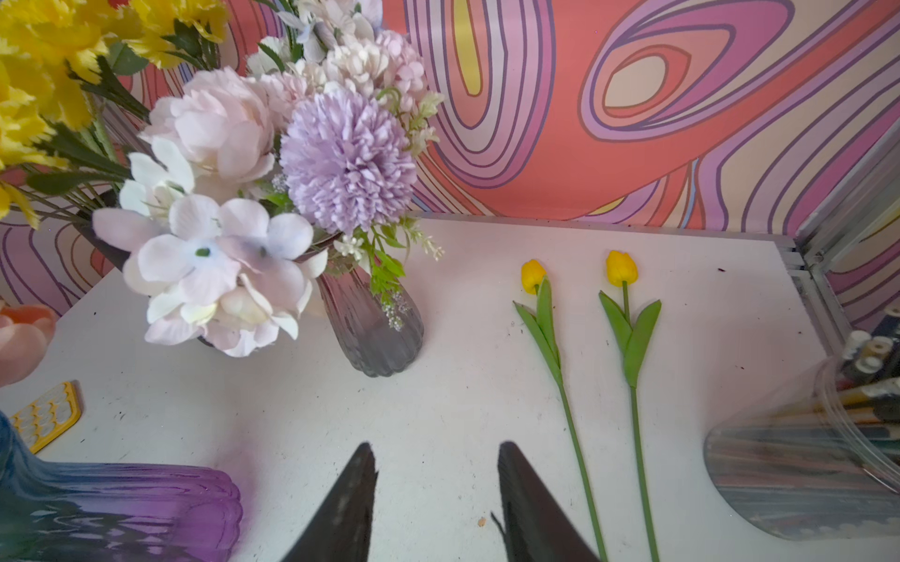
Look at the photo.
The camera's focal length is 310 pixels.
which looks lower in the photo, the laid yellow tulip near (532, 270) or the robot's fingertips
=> The robot's fingertips.
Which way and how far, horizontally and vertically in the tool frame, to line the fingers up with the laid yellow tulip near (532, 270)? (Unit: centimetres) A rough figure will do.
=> 13 centimetres to the right, 9 centimetres down.
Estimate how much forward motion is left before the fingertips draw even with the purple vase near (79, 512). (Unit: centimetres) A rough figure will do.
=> 6 centimetres.
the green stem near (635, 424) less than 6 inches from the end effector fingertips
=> Nope.
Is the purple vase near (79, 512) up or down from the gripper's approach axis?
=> Down.
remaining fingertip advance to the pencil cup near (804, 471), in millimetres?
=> 68 millimetres.
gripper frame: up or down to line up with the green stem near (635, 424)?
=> Down.
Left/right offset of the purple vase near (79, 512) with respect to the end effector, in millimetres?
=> 247 millimetres to the left.
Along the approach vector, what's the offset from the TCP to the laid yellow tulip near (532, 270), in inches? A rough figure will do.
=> 13 inches.
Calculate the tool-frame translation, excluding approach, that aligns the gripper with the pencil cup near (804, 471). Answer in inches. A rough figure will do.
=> 9 inches to the right, 4 inches down.
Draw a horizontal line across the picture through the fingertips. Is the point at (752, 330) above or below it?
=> Above.
